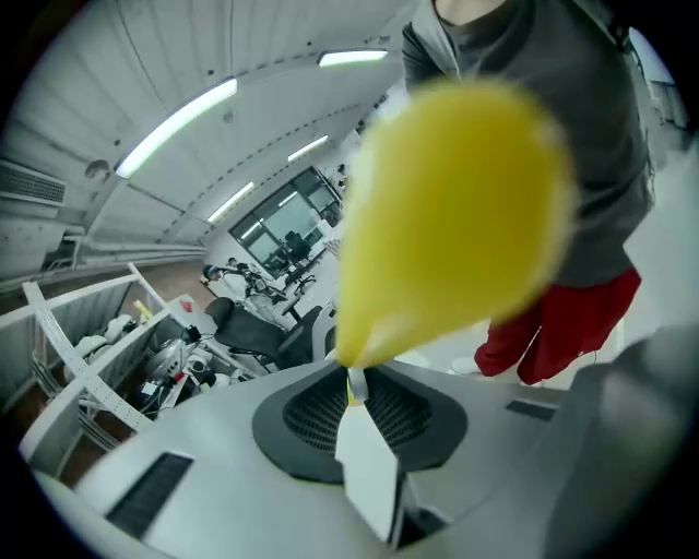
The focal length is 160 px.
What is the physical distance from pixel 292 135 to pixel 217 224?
129.88 inches

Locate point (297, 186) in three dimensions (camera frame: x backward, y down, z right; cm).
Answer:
(-459.0, -283.1, -169.6)

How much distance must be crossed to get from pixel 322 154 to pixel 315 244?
2.981 metres

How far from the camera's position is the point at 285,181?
14.628 ft

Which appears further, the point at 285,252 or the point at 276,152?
the point at 285,252

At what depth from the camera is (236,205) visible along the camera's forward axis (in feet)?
13.366

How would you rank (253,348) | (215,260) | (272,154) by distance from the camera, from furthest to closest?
(215,260) > (272,154) > (253,348)

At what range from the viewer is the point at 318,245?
5.019 meters

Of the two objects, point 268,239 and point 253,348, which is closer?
point 253,348

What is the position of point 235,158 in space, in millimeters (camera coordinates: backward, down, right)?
(-2205, -2130, -2097)

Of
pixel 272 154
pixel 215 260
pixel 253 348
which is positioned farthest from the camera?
pixel 215 260

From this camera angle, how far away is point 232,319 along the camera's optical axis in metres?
1.121

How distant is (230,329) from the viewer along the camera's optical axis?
3.393 ft

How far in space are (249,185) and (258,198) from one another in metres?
1.494

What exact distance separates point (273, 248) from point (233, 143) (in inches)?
123.21

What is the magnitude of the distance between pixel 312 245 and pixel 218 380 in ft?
14.458

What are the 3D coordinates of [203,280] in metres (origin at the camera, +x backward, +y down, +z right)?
(-2.958, 0.060, -3.328)

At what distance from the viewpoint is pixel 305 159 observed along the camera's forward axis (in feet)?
14.574

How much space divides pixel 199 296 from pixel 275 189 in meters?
3.649

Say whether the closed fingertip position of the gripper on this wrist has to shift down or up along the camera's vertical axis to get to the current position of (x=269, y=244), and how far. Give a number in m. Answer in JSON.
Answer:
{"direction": "up", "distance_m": 1.064}

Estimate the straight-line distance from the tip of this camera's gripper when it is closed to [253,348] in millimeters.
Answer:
1249

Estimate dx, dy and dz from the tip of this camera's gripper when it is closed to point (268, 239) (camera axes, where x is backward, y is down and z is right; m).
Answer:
(-4.509, -1.200, -2.562)

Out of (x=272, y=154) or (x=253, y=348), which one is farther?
(x=272, y=154)

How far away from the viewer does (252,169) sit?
298.6 cm

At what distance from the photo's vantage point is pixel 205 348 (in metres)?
1.062

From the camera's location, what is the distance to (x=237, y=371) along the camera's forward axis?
3.933 feet
